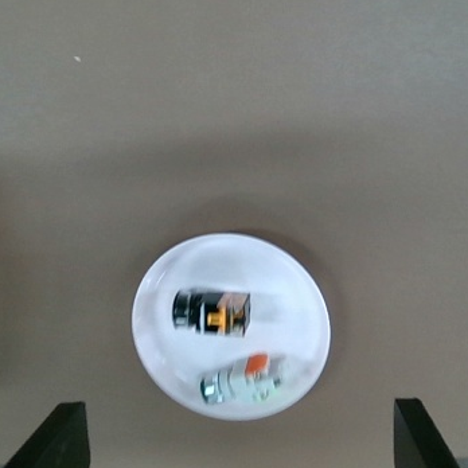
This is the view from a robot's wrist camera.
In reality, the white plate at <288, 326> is 184 mm wide.
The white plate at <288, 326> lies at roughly 487 mm from the camera.
